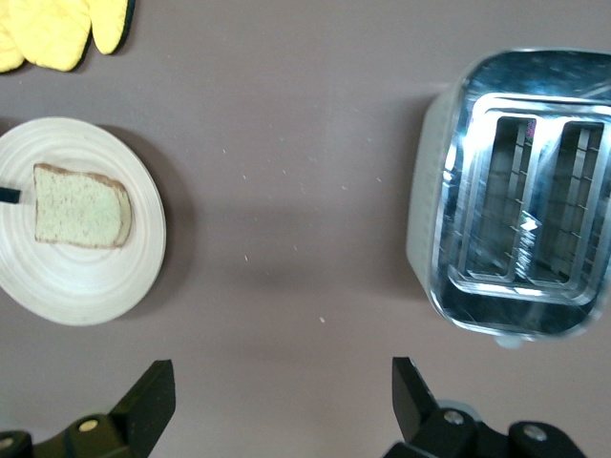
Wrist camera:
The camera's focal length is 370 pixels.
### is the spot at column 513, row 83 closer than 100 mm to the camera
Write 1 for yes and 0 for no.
0

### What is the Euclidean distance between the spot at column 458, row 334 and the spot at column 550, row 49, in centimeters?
Around 37.1 cm.

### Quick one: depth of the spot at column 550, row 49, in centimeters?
Around 28.7 cm.

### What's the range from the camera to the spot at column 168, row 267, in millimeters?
The camera is 563 mm from the spot at column 168, row 267.

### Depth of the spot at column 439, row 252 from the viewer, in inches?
About 13.0 in from the camera.

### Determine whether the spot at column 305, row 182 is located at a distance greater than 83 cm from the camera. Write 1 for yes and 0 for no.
0

